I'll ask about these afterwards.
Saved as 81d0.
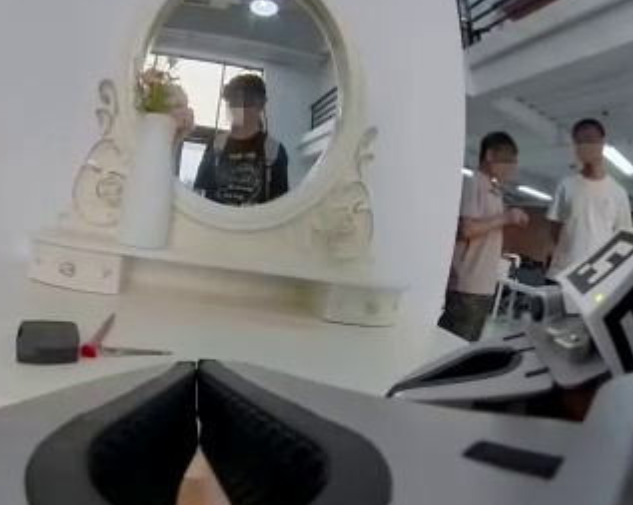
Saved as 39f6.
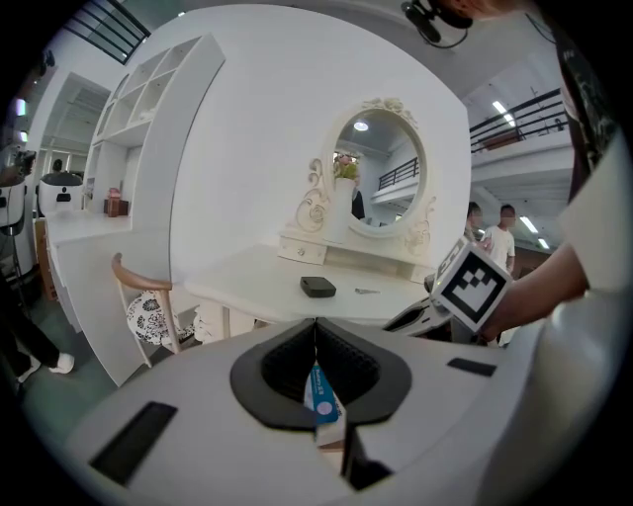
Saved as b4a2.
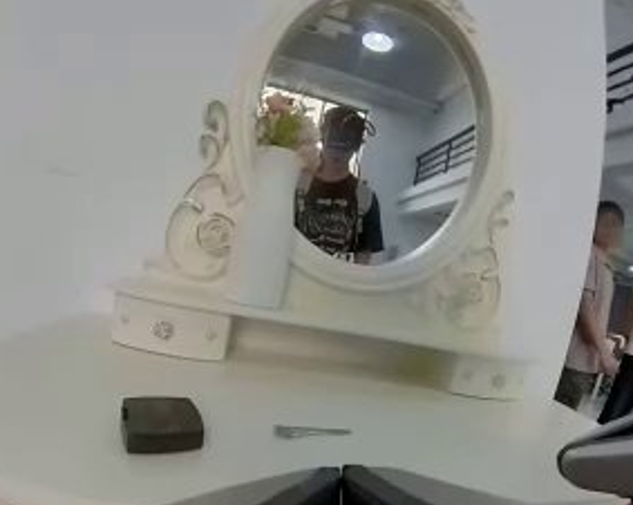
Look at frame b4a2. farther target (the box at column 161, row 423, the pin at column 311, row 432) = The pin.
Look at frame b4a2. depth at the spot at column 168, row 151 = 0.581 m.
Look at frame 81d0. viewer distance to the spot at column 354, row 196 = 0.704 m.
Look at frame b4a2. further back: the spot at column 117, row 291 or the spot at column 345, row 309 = The spot at column 345, row 309.
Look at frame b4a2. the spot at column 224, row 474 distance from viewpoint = 0.222 m.
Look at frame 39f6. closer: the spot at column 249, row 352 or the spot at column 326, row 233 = The spot at column 249, row 352.
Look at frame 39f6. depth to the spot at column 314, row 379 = 0.224 m.
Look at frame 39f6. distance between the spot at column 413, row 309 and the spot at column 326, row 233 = 0.405 m.
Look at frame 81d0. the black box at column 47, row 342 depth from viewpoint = 0.212 m.
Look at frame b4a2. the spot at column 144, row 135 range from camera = 0.578 m.
